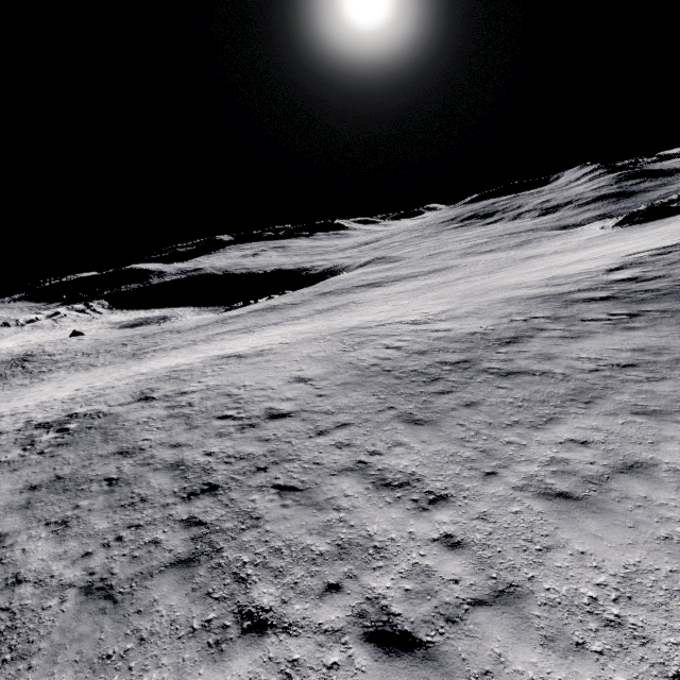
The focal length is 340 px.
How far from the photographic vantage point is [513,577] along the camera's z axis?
540 centimetres

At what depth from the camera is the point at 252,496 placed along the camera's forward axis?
8.41 m

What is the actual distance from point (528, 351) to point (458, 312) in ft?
25.5

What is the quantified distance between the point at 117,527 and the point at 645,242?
127 feet

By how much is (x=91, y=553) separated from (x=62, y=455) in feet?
21.1

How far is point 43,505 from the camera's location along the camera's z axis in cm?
964

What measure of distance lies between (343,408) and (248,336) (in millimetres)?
24971

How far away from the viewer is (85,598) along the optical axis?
6578 mm

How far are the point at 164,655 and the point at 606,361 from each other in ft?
44.9

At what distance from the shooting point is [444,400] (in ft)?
36.2

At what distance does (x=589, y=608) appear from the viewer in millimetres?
4781

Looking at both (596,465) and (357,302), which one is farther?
(357,302)

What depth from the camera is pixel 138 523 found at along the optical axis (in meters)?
8.28

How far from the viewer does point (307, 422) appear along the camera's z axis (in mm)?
11359

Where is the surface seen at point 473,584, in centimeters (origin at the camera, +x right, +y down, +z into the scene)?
(213, 391, 542)

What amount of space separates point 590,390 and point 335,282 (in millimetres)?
62353

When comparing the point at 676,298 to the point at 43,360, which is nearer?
the point at 676,298

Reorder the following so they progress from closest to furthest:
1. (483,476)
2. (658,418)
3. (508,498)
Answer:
(508,498), (483,476), (658,418)

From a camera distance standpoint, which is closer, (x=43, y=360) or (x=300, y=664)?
(x=300, y=664)

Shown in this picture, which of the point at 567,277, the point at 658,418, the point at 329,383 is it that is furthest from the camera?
the point at 567,277

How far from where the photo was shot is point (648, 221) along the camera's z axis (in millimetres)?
50812

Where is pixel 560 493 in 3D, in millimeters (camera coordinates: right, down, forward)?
(4367, 3041, 6734)

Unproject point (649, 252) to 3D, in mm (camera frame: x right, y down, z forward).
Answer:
(21962, -6216, 24109)
